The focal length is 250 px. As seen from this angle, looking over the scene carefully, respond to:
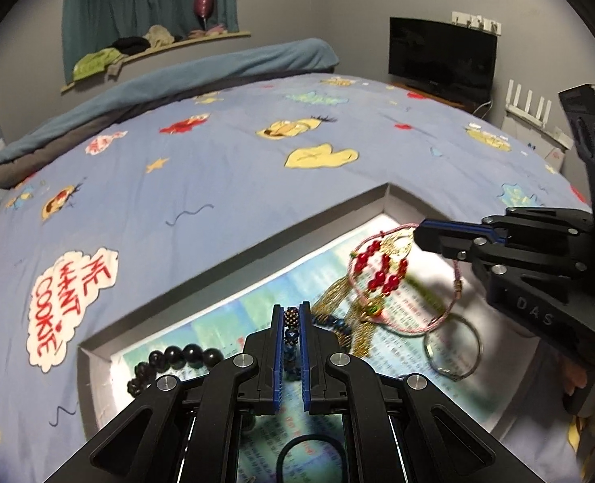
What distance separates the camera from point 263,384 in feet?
0.21

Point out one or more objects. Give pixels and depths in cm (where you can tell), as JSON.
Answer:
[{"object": "dark blue beaded bracelet", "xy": [291, 331]}, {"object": "shallow grey box", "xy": [196, 275], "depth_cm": 15.2}, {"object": "silver bangle", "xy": [452, 349]}, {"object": "black bead bracelet", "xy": [180, 357]}, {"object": "black hair tie", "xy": [313, 464]}, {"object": "TV", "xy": [442, 59]}]

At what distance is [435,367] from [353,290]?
8.2 cm

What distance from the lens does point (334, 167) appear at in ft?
0.99

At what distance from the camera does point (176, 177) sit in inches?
12.60

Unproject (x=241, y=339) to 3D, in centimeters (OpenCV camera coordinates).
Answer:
(-3.7, 6.5, 15.4)

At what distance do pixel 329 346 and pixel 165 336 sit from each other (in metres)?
0.13

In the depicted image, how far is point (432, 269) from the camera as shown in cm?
18.0

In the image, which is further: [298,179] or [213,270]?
[298,179]

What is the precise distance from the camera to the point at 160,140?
45.1cm

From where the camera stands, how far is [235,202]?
0.26 m

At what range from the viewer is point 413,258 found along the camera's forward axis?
190mm

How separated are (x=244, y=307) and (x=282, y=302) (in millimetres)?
28

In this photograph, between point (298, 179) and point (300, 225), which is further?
point (298, 179)

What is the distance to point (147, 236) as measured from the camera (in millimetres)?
232

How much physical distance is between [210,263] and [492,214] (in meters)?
0.31

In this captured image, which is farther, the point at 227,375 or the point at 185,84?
the point at 185,84

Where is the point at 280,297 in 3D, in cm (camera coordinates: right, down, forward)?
(-1.2, 4.0, 17.6)
